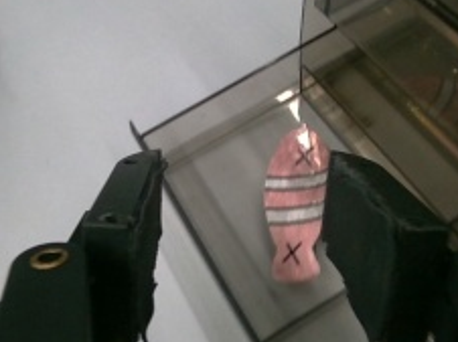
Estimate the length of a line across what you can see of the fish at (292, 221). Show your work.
Actual span ≈ 5.7 cm
Edges: (287, 282), (300, 125)
Apparent span = √((300 − 287)² + (282 − 125)²) = 158 px
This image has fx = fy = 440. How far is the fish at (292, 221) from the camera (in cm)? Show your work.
Depth = focal length × actual span / apparent span = 440 × 5.7 / 158 = 15.9 cm
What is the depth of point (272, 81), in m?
0.160
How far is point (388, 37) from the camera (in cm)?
12.6
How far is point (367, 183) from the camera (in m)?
0.081
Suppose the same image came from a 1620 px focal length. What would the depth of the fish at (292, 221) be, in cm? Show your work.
Depth = focal length × actual span / apparent span = 1620 × 5.7 / 158 = 58.4 cm
